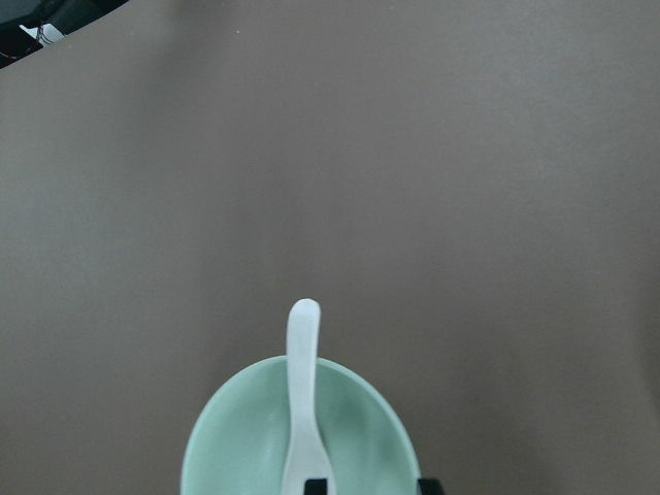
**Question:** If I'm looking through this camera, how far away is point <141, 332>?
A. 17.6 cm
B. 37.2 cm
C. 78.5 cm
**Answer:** B

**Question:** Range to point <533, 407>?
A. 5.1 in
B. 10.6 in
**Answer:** B

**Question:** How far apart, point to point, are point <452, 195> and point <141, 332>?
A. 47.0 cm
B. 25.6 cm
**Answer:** B

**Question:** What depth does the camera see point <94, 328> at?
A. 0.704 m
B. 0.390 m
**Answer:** B

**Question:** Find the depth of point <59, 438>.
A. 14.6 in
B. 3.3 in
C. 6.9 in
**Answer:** A

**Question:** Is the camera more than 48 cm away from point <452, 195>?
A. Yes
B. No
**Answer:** B

